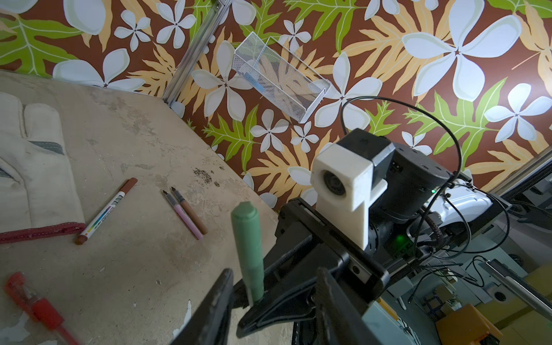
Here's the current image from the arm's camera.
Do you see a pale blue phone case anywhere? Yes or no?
no
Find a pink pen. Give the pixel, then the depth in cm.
(x=183, y=215), 38.2 cm
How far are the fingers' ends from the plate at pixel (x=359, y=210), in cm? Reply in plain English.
I can't tell, because I don't see any plate.
